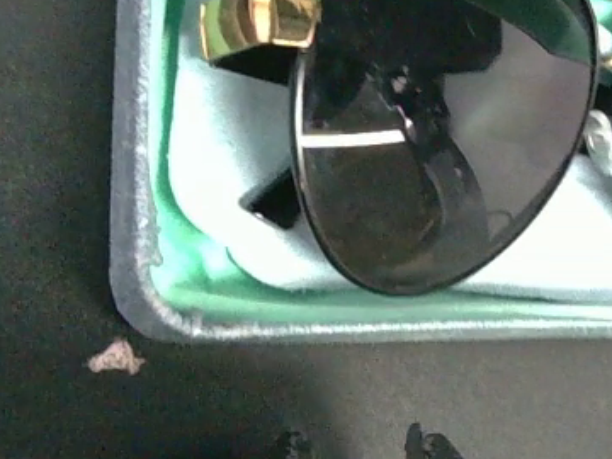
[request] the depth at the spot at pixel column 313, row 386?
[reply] 0.103 m.
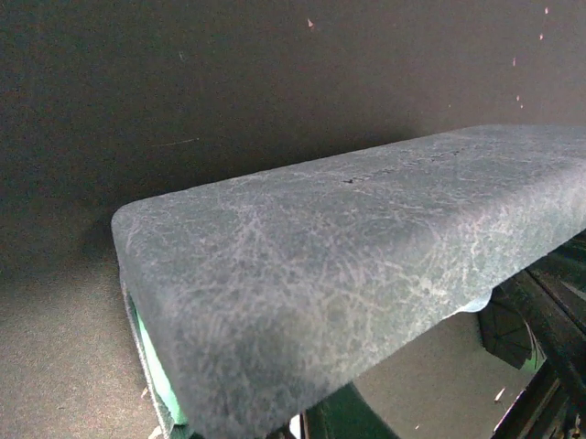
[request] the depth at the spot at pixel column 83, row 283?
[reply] 0.104 m.
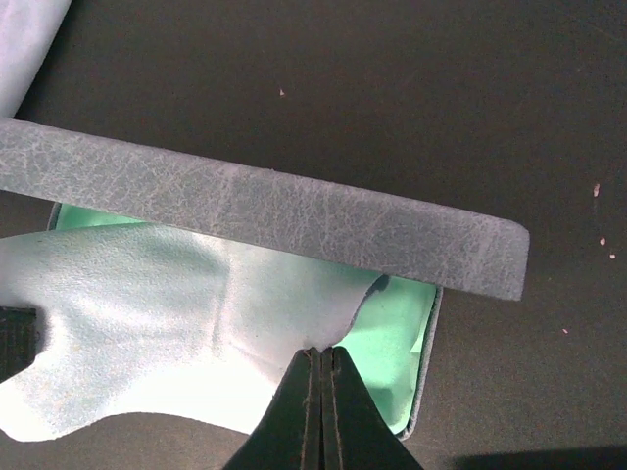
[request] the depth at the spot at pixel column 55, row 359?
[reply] 0.110 m.
